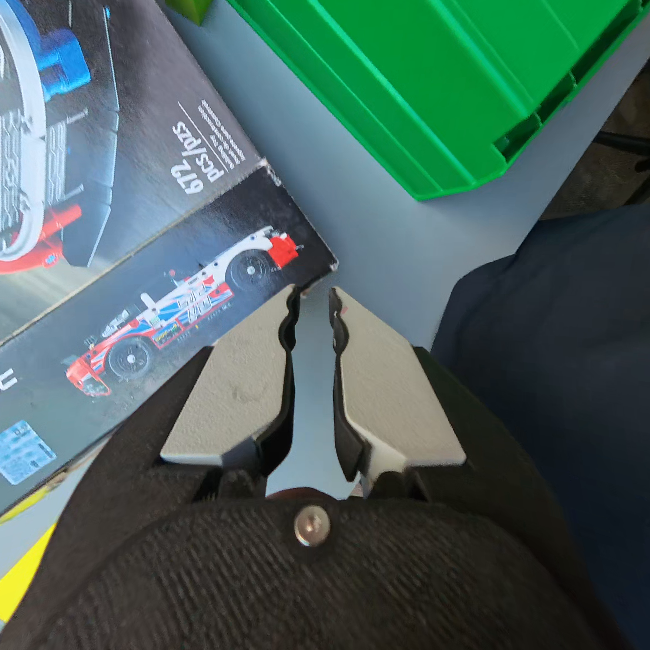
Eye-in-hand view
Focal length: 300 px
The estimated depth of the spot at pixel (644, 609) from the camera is 12.6 cm.
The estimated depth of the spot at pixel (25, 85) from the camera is 13.4 cm.
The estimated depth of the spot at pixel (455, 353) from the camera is 26.4 cm.
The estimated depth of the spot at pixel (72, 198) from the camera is 14.4 cm.
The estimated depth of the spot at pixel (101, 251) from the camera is 14.9 cm.
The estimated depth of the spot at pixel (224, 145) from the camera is 15.3 cm.
